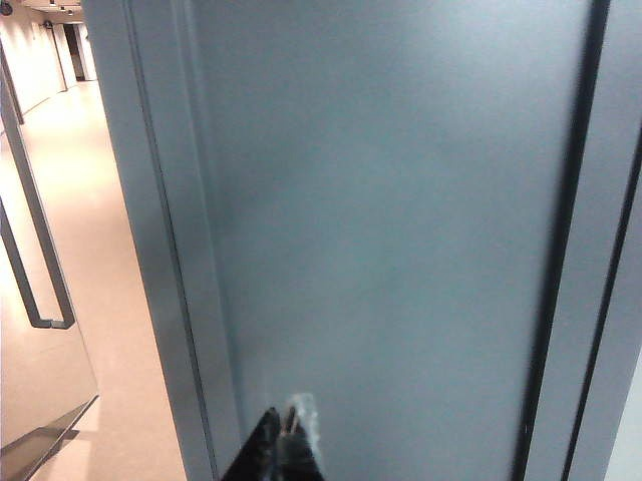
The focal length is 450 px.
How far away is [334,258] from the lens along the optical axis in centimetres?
29.0

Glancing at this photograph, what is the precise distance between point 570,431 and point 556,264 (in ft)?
0.433

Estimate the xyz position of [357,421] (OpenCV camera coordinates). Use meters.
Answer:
(0.023, 0.137, 0.344)

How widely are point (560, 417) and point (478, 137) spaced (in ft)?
0.681

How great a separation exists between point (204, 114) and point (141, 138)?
1.52 inches

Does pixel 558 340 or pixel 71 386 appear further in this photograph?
pixel 71 386

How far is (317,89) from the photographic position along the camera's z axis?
250mm

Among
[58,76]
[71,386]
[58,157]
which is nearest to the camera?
[71,386]

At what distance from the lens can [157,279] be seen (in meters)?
0.299

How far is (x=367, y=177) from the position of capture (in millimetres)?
268

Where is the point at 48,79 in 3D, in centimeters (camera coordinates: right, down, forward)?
(-307.3, -176.4, 505.8)

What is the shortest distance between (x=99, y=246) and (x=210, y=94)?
2.987 metres

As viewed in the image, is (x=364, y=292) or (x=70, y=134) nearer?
(x=364, y=292)

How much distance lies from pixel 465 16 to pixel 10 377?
2.165 m

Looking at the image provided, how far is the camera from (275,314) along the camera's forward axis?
31.0 cm

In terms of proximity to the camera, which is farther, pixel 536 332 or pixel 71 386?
pixel 71 386

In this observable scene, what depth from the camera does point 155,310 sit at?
309mm

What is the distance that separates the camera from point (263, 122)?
0.259m

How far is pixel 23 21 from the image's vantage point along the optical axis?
4644 mm

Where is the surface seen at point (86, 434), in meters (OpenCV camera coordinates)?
(-0.809, 0.659, 1.544)

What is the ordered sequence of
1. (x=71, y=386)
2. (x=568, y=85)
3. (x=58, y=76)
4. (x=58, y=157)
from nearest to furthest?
(x=568, y=85)
(x=71, y=386)
(x=58, y=157)
(x=58, y=76)

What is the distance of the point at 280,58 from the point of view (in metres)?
0.245

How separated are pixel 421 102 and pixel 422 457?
0.266 meters
